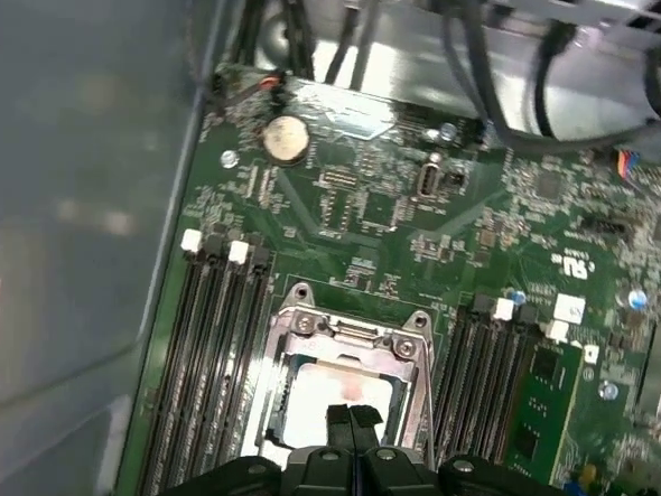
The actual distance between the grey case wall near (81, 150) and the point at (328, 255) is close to 111 millimeters.
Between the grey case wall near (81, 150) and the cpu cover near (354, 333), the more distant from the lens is the cpu cover.
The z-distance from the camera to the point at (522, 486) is 99 millimeters.
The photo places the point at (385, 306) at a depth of 204 millimeters.
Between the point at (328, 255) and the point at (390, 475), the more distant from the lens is the point at (328, 255).
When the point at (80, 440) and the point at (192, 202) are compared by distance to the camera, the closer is the point at (80, 440).
